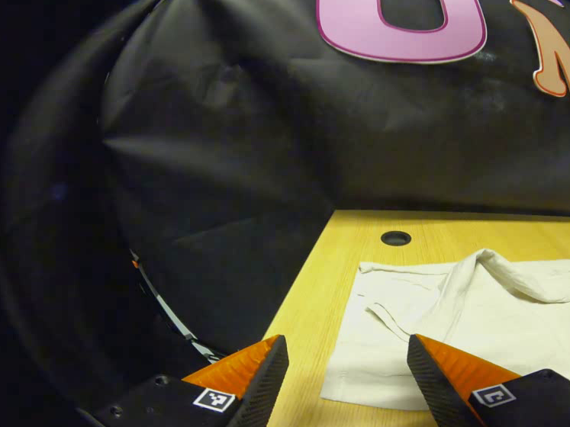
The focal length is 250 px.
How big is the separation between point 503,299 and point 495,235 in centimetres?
23.7

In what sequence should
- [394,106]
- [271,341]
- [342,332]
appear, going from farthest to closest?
[394,106] → [342,332] → [271,341]

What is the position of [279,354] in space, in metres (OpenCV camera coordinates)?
(-0.008, 0.092, 0.120)

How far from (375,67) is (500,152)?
282mm

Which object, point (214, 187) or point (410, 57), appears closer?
point (410, 57)

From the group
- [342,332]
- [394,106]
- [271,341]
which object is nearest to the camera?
[271,341]

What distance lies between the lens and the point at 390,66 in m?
0.30

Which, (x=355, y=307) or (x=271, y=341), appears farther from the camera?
(x=355, y=307)

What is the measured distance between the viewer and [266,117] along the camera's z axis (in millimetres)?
395

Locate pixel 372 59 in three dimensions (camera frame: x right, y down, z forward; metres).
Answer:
(0.116, -0.284, 0.300)

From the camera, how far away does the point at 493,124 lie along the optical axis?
278 mm

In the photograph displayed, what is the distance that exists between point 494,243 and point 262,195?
427 mm

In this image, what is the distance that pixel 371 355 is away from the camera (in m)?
0.17

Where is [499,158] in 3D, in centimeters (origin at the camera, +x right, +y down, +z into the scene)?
(37.4, -12.8, 30.6)

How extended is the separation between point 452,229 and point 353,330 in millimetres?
292

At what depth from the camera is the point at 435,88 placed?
29.0cm

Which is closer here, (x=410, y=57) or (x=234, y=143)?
(x=410, y=57)

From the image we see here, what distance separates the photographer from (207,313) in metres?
0.51

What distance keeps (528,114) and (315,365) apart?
54.3 cm

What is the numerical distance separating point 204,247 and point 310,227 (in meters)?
0.22

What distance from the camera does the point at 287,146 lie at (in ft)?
1.37

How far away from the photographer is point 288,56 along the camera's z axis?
33.1cm

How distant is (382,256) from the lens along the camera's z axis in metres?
0.33
